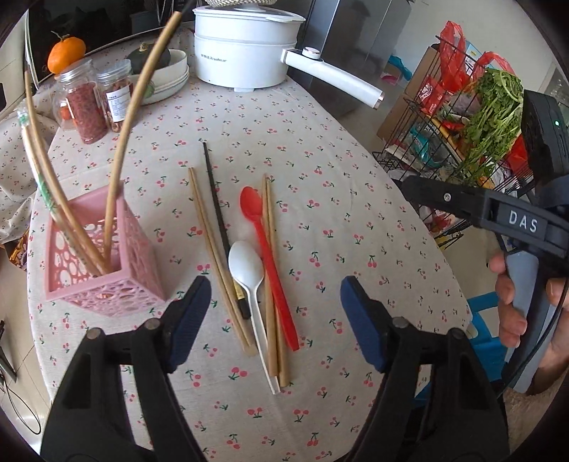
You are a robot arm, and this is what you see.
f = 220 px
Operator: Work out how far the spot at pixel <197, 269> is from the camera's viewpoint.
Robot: Looks like 209 mm.
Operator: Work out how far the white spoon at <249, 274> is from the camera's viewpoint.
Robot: Looks like 204 mm.
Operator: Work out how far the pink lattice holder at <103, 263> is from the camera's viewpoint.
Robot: Looks like 134 mm.
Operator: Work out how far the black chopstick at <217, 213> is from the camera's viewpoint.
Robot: Looks like 244 mm.
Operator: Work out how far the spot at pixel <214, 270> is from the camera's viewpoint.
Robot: Looks like 209 mm.
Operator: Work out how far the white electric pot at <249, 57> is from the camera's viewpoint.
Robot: Looks like 318 mm.
